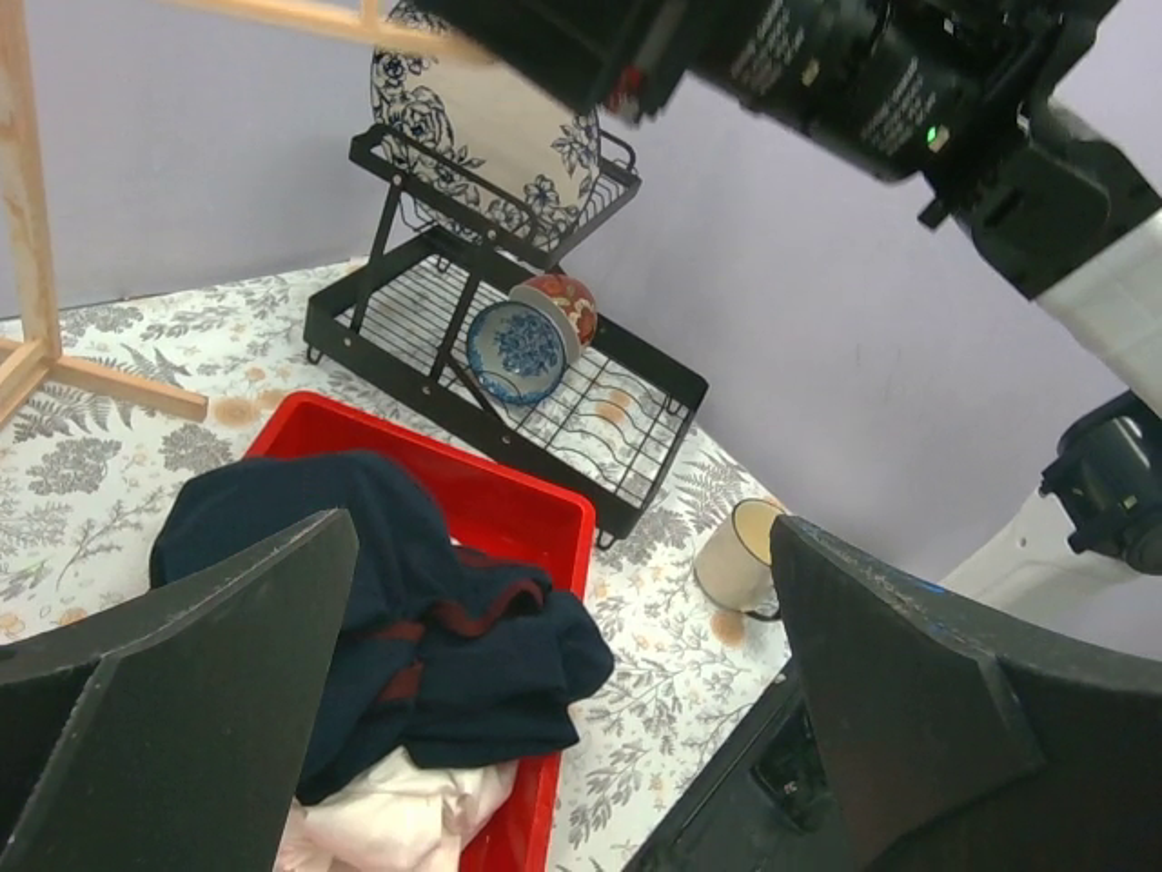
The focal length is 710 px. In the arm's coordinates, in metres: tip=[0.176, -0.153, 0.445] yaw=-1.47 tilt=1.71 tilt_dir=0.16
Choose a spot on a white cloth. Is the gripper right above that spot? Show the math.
White cloth: pixel (402, 818)
Where the gripper would land: below the image
Gap right in the image ~ 0.040 m
Gap up in the image ~ 0.068 m
Image right, in the arm's axes = (cos(yaw), sin(yaw)) = (cos(-1.47), sin(-1.47)) = (0.101, -0.995)
Image up, in the arm's axes = (-sin(yaw), cos(yaw)) = (0.995, 0.101)
Move = gap right * image right + gap up * image up = 0.040 * (0.101, -0.995) + 0.068 * (0.995, 0.101) = (0.072, -0.033) m
Target = tip + move = (0.176, -0.153) + (0.072, -0.033) = (0.248, -0.186) m
Distance to move = sqrt(0.072**2 + (-0.033)**2) = 0.079 m
Lined up (within 0.02 m)? 0.079 >= 0.02, so no
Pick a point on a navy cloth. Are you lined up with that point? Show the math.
Navy cloth: pixel (462, 662)
Where the gripper would land: below the image
Gap right in the image ~ 0.055 m
Gap up in the image ~ 0.156 m
Image right, in the arm's axes = (cos(yaw), sin(yaw)) = (cos(-1.47), sin(-1.47)) = (0.101, -0.995)
Image up, in the arm's axes = (-sin(yaw), cos(yaw)) = (0.995, 0.101)
Move = gap right * image right + gap up * image up = 0.055 * (0.101, -0.995) + 0.156 * (0.995, 0.101) = (0.161, -0.039) m
Target = tip + move = (0.176, -0.153) + (0.161, -0.039) = (0.337, -0.192) m
Distance to move = sqrt(0.161**2 + (-0.039)**2) = 0.166 m
Lined up (within 0.02 m)? 0.166 >= 0.02, so no
